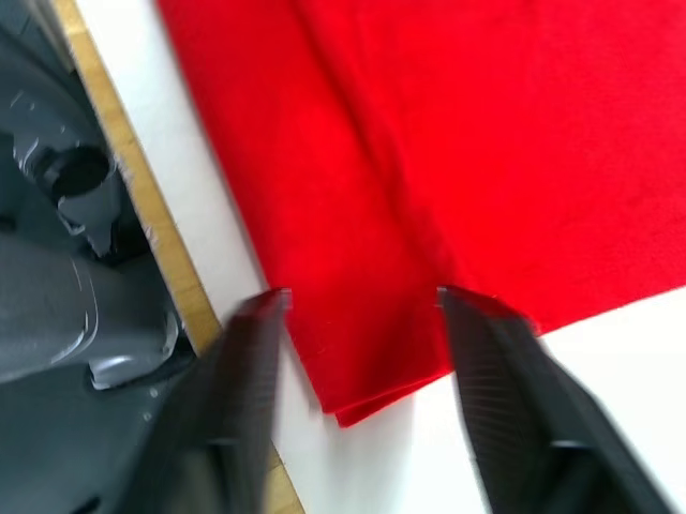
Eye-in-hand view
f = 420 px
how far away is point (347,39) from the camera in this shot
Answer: Maybe 132 millimeters.
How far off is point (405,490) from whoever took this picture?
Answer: About 108 millimeters.
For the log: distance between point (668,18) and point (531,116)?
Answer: About 79 millimeters, straight-line.
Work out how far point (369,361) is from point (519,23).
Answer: Approximately 129 millimeters.
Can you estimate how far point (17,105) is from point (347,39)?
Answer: Estimated: 442 millimeters.
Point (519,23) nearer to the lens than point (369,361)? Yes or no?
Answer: No
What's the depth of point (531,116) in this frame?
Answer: It's about 138 millimeters away.
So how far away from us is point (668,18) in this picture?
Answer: The camera is 158 millimeters from point (668,18).
